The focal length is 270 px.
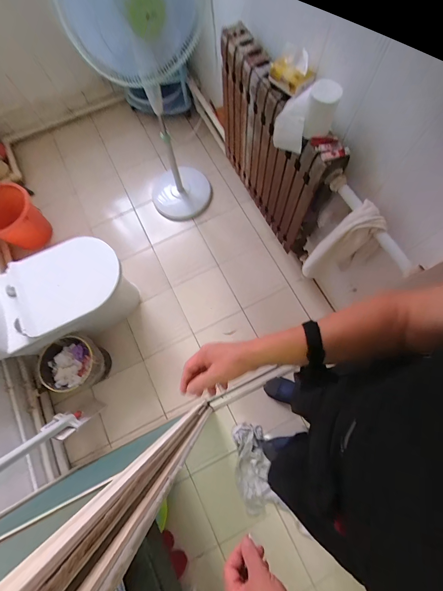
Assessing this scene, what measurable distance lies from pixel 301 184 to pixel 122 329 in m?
1.14

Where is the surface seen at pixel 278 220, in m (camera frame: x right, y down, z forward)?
(0.279, -0.370, 1.321)

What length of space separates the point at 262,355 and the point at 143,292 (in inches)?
50.68

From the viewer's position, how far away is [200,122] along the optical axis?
1.85m

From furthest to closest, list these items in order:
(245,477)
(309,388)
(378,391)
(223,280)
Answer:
(223,280) → (245,477) → (309,388) → (378,391)

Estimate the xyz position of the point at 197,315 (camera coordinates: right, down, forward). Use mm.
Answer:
(-137, 115, 1511)

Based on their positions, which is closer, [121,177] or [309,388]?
[309,388]

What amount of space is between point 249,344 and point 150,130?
1.92 meters

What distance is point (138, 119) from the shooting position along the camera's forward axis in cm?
185.2

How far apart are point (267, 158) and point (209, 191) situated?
2.560 ft

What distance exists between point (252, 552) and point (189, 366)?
30.2 cm

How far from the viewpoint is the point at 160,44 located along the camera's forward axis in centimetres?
88.9

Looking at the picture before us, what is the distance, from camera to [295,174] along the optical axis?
0.96 m

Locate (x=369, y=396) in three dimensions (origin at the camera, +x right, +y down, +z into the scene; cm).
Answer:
(23.3, 15.9, 42.3)

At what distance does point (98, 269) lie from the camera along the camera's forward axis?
1183 millimetres

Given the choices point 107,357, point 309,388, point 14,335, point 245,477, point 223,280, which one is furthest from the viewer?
point 223,280

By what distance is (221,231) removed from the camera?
1.61m

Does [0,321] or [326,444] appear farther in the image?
[0,321]

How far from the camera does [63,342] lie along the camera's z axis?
122.7 centimetres

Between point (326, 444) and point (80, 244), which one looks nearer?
point (326, 444)

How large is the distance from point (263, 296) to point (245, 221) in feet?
1.53

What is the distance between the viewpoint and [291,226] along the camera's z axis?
50.13 inches

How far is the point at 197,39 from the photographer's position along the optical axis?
1.27 m
